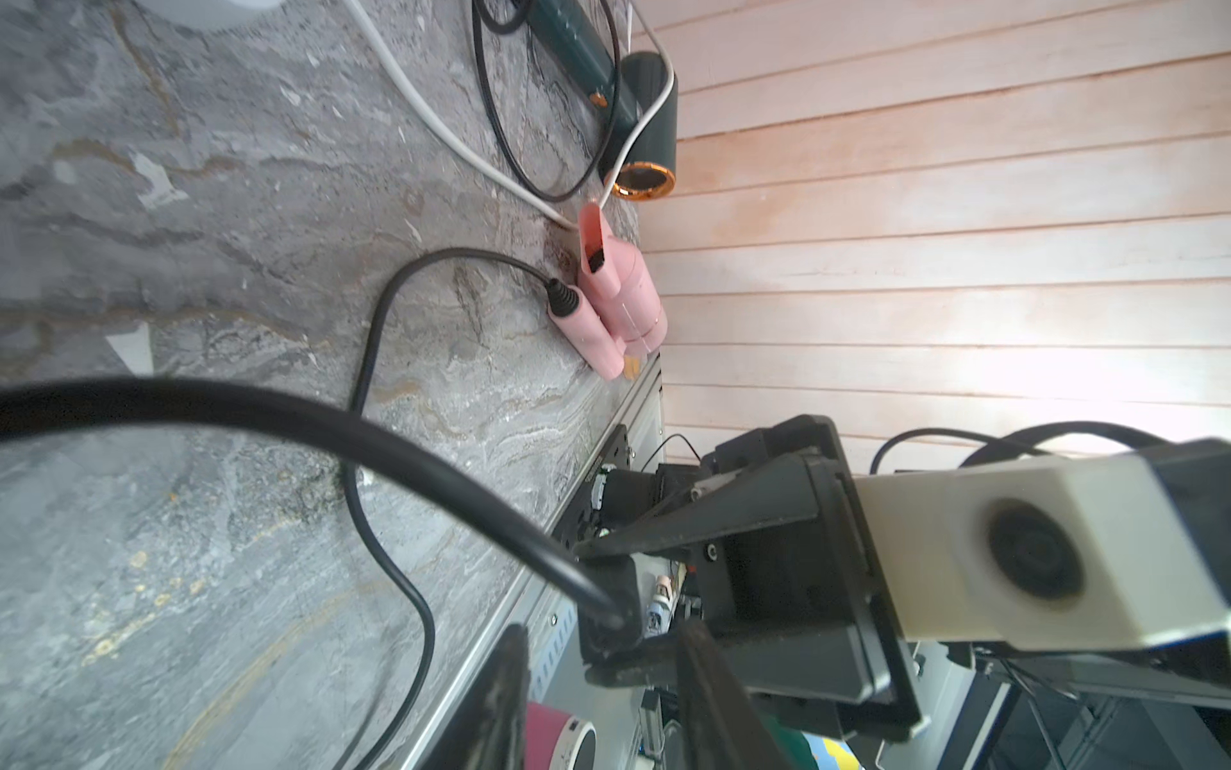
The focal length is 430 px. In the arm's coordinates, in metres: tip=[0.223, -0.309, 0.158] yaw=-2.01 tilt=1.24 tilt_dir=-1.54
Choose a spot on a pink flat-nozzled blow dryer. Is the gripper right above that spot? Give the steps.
Pink flat-nozzled blow dryer: at (616, 299)
Spot straight below the gripper: (215, 550)
Gap right in the picture: about 0.274 m
Gap up in the picture: about 0.120 m
Picture right, in the arm's axes = (cos(yaw), sin(yaw)) = (cos(-2.01), sin(-2.01)) = (-0.425, -0.905)
Picture up, in the arm's axes = (-sin(yaw), cos(yaw)) = (0.905, -0.425)
Move = gap right * picture right + gap up * picture up = 0.274 * (-0.425, -0.905) + 0.120 * (0.905, -0.425) = (-0.008, -0.299) m
New position = tip + move = (0.223, -0.309) + (-0.008, -0.299) = (0.215, -0.608) m
Distance to move = sqrt((-0.008)^2 + (-0.299)^2) = 0.299 m
Lined up (within 0.02 m)? 0.299 >= 0.02, so no
